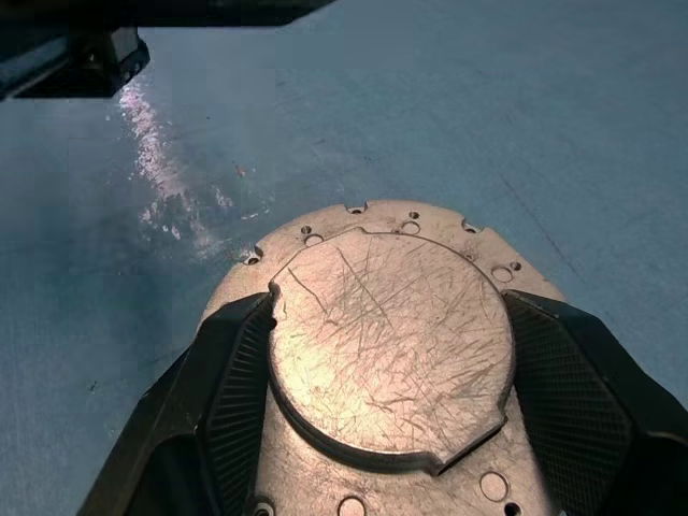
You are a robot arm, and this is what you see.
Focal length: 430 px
Give the range difference of the spot at (280, 92) relative to the spot at (400, 349). Give it in mm. Tell me briefly.

Close to 133 mm.

Give the range difference of the spot at (45, 255) relative to the lid @ (393, 345). Give it in mm. Tell me briefly.

Close to 70 mm.

Give the range difference of the spot at (95, 128) relative to the spot at (247, 448). Give it in mm. Tell me briefly.

Close to 130 mm.

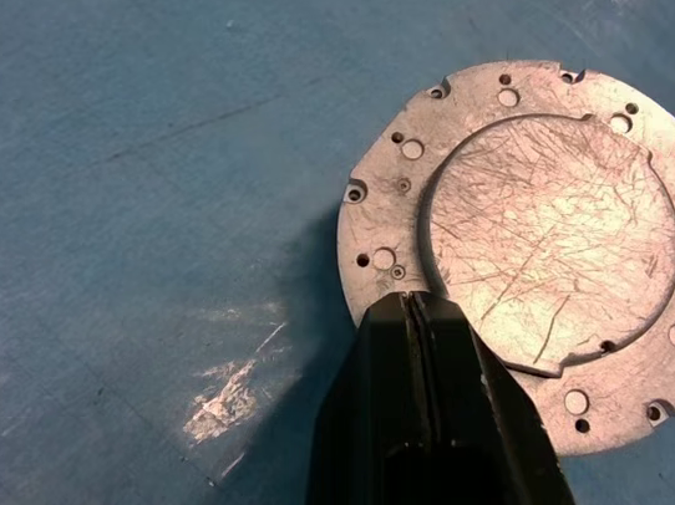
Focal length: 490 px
Give the range difference of the spot at (633, 382) relative to the spot at (477, 346). Give it in mm. Tell me briefly.

Close to 23 mm.

Give the range difference of the spot at (308, 139) relative to the lid @ (548, 239). Give it in mm. Tell me briefly.

Close to 49 mm.

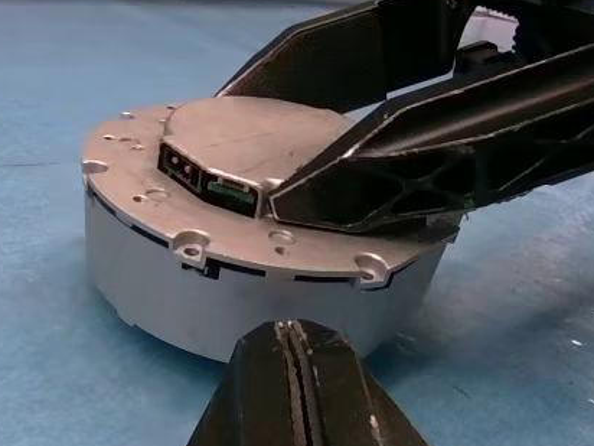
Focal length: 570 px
Give the range difference of the spot at (306, 23) relative to the spot at (364, 155). Give it in mm. Tell me briefly.

Close to 50 mm.

Give the range difference of the spot at (29, 303) relative to the spot at (245, 178). Give it in mm. Tell me briefly.

Close to 20 mm.

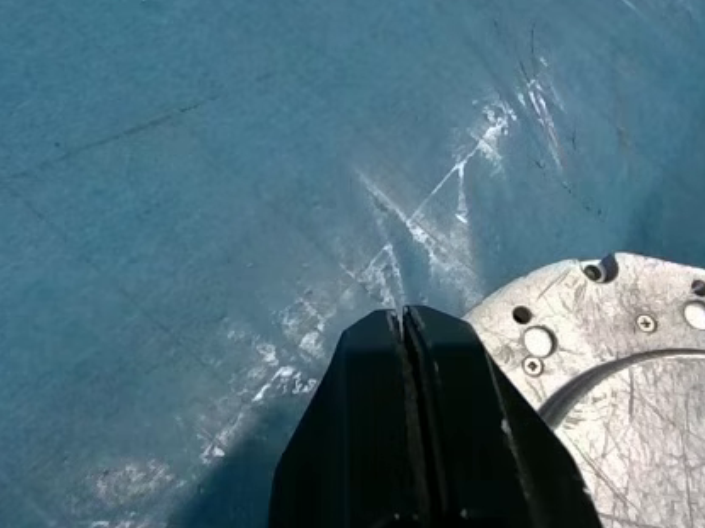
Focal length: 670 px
Give the range difference of the spot at (558, 160) relative to the spot at (189, 9). Give it in mm. Tell me briefly.

Close to 23 mm.

